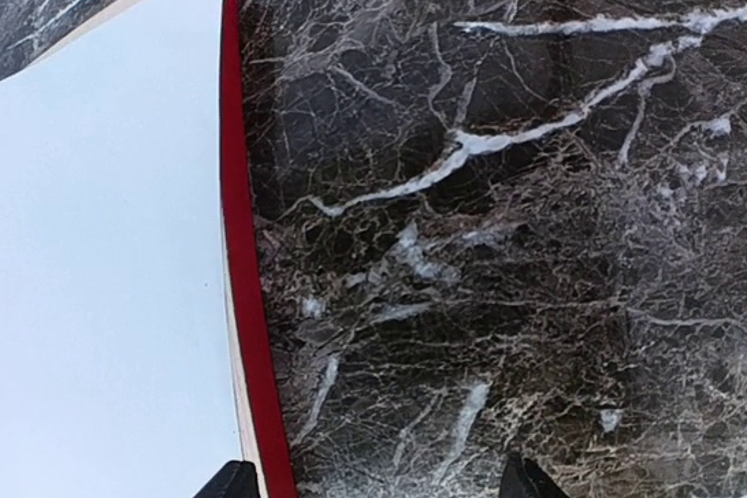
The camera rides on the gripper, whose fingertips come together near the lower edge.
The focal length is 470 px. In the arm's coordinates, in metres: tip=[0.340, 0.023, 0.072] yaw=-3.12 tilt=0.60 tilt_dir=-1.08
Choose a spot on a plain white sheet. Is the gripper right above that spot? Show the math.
Plain white sheet: at (93, 402)
Where the gripper would land: (434, 412)
Error right in the picture ≈ -0.170 m
Error up in the picture ≈ -0.017 m, after correcting for the viewing angle (in raw pixels, the point is above the landing spot)
Picture right, in the arm's axes = (cos(yaw), sin(yaw)) = (cos(-3.12), sin(-3.12)) = (-1.000, -0.022)
Picture up, in the arm's axes = (-sin(yaw), cos(yaw)) = (0.022, -1.000)
Move = error right · picture right + error up · picture up = -0.170 · (-1.000, -0.022) + (-0.017) · (0.022, -1.000) = (0.170, 0.021) m
New position = tip + move = (0.340, 0.023) + (0.170, 0.021) = (0.510, 0.044) m
Length of the move = √(0.170² + 0.021²) = 0.171 m
Lined up (within 0.02 m)? 0.171 ≥ 0.02, so no
